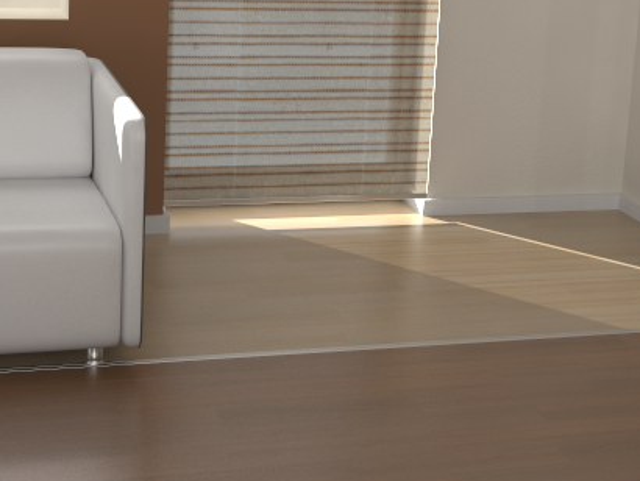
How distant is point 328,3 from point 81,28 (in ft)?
2.86

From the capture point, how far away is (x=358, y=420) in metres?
3.38

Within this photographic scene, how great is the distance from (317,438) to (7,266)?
2.84 feet

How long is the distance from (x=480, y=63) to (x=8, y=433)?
2472mm

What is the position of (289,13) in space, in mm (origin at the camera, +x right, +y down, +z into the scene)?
(-105, -785, 4739)

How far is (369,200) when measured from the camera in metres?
5.28

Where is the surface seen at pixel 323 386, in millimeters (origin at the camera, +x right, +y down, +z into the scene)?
(10, 367, 3563)

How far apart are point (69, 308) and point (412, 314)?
1.09 meters

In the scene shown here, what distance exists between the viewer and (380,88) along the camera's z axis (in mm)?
4918

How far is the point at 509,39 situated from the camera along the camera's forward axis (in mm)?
5024

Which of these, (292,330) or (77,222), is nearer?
(77,222)

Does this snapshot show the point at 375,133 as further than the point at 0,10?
Yes

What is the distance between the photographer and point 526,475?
3.15 metres

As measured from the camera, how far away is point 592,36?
5115 millimetres

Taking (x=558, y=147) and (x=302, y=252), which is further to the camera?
(x=558, y=147)

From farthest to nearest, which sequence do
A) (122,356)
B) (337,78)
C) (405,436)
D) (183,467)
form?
(337,78) → (122,356) → (405,436) → (183,467)

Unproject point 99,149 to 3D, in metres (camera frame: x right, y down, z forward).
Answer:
(-0.62, -0.26, 3.88)

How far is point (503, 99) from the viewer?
509cm

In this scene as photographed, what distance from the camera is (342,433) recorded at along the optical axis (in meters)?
3.31

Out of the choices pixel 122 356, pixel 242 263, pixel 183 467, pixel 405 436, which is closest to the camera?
pixel 183 467

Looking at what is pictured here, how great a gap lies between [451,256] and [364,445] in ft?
4.94

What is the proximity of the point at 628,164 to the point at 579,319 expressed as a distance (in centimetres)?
132

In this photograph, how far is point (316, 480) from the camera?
10.1 ft
